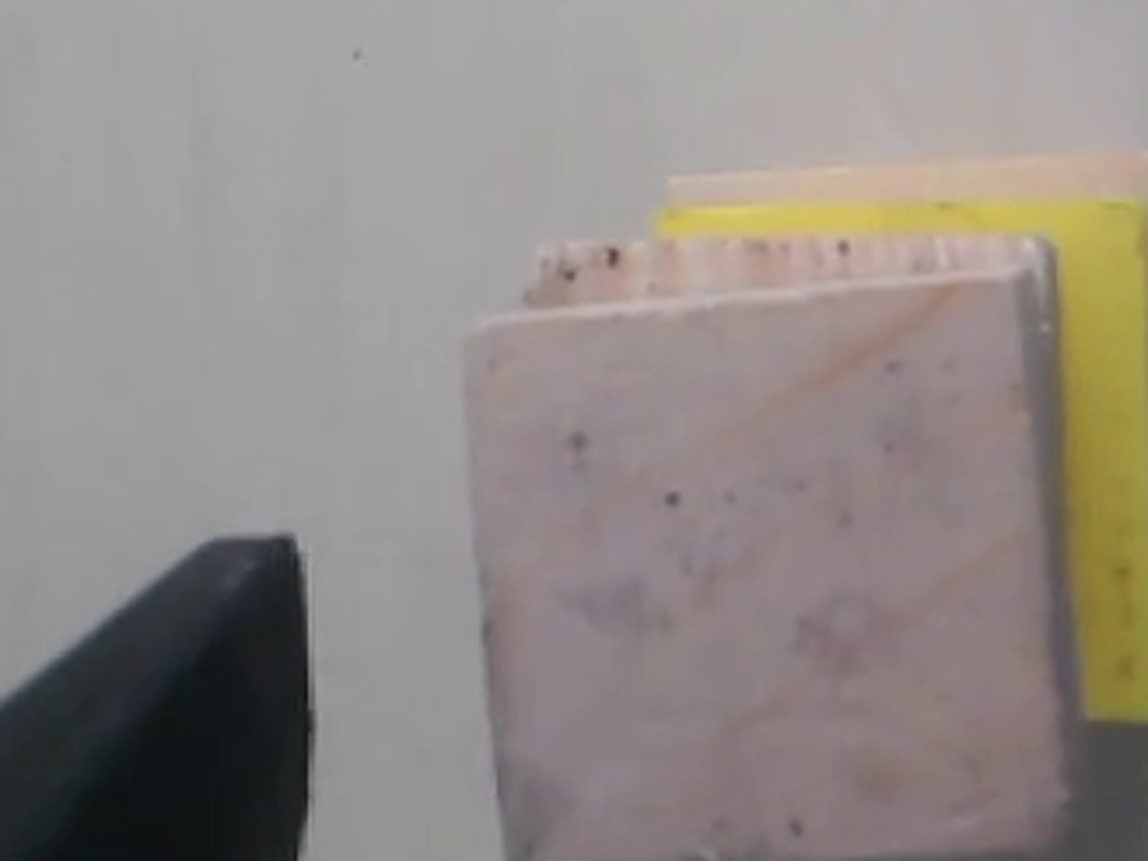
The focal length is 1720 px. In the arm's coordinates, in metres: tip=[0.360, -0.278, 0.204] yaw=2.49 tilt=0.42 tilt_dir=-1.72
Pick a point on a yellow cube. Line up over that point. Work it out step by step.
Yellow cube: pixel (1121, 467)
Going straight down, the gripper lands at: (763, 671)
Gap right in the image: about 0.024 m
Gap up in the image: about 0.003 m
Image right, in the arm's axes = (cos(yaw), sin(yaw)) = (cos(2.49), sin(2.49)) = (-0.795, 0.606)
Image up, in the arm's axes = (-sin(yaw), cos(yaw)) = (-0.606, -0.795)
Move = gap right * image right + gap up * image up = 0.024 * (-0.795, 0.606) + 0.003 * (-0.606, -0.795) = (-0.021, 0.012) m
Goal = tip + move = (0.360, -0.278) + (-0.021, 0.012) = (0.339, -0.266) m
Distance to move = sqrt((-0.021)^2 + 0.012^2) = 0.024 m
Lined up to begin with (within 0.02 m)? 0.024 >= 0.02, so no
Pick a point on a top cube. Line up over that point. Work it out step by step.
Top cube: pixel (778, 572)
Going straight down, the gripper lands at: (763, 671)
Gap right in the image: about 0.001 m
Gap up in the image: about 0.007 m
Image right, in the arm's axes = (cos(yaw), sin(yaw)) = (cos(2.49), sin(2.49)) = (-0.795, 0.606)
Image up, in the arm's axes = (-sin(yaw), cos(yaw)) = (-0.606, -0.795)
Move = gap right * image right + gap up * image up = 0.001 * (-0.795, 0.606) + 0.007 * (-0.606, -0.795) = (-0.005, -0.005) m
Goal = tip + move = (0.360, -0.278) + (-0.005, -0.005) = (0.355, -0.283) m
Distance to move = sqrt((-0.005)^2 + (-0.005)^2) = 0.007 m
Lined up to begin with (within 0.02 m)? 0.007 < 0.02, so yes
